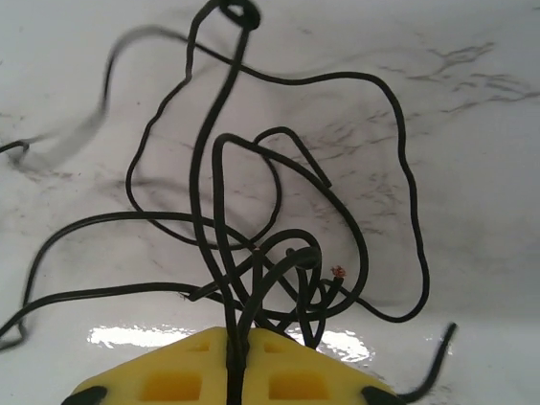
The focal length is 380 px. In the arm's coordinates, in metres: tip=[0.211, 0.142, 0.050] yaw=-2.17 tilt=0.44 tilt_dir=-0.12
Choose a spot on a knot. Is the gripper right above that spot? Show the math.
Knot: pixel (236, 8)
Where the gripper would land: (261, 295)
Offset right in the image ≈ -0.009 m
Offset up in the image ≈ 0.099 m
Image right, in the arm's axes = (cos(yaw), sin(yaw)) = (cos(-2.17), sin(-2.17)) = (-0.564, -0.826)
Image up, in the arm's axes = (-sin(yaw), cos(yaw)) = (0.826, -0.564)
Move = offset right × image right + offset up × image up = -0.009 × (-0.564, -0.826) + 0.099 × (0.826, -0.564) = (0.087, -0.048) m
Target = tip + move = (0.211, 0.142) + (0.087, -0.048) = (0.298, 0.094) m
Distance to move = √(0.087² + (-0.048)²) = 0.099 m
Lined up (within 0.02 m)? 0.099 ≥ 0.02, so no
